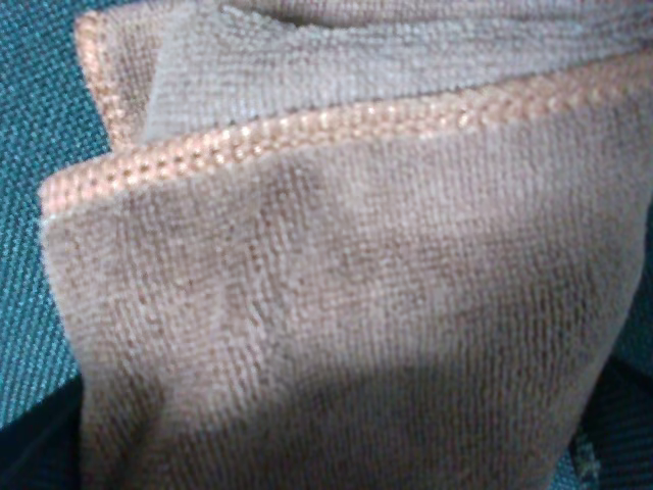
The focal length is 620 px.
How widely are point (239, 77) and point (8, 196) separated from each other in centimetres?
6.9

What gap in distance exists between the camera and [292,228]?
82mm

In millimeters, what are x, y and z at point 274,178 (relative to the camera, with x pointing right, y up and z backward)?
(-8, 9, -81)

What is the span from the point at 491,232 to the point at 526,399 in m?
0.03

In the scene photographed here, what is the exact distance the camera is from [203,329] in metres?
0.09

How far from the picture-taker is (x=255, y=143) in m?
0.08

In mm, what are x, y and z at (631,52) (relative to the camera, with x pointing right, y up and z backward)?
(37, 24, -77)

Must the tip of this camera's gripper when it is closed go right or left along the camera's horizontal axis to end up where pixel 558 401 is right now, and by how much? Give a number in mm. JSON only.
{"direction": "right", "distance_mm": 30}

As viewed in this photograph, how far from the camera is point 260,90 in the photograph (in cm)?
8.0

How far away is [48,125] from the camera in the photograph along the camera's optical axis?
118 mm

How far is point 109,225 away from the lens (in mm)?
85

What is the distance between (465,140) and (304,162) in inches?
0.82

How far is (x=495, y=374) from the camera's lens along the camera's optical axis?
0.09 meters

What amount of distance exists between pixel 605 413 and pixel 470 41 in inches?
2.29

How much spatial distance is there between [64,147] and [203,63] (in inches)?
2.01

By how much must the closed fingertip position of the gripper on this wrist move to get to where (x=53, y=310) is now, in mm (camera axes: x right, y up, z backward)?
(-64, 17, -12)

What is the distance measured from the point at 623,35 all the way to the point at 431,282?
39 mm

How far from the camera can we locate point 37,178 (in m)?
0.12

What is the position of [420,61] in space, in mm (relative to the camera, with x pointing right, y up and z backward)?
(11, 23, -78)

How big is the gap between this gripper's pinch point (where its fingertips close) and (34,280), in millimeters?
71

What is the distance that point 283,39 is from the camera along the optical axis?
0.267 feet
